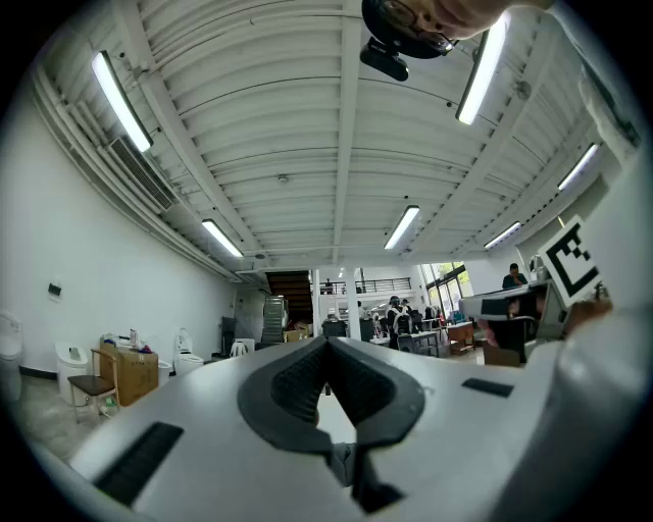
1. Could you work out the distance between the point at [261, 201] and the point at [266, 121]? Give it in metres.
about 1.18 m
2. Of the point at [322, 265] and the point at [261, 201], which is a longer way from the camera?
the point at [322, 265]
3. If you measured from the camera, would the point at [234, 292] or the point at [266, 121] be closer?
the point at [266, 121]
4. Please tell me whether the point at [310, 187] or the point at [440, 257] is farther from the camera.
the point at [440, 257]
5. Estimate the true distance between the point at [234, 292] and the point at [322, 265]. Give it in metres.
about 3.25 m
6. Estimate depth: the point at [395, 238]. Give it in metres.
about 2.68 m
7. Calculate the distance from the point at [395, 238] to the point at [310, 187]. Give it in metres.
about 1.75 m
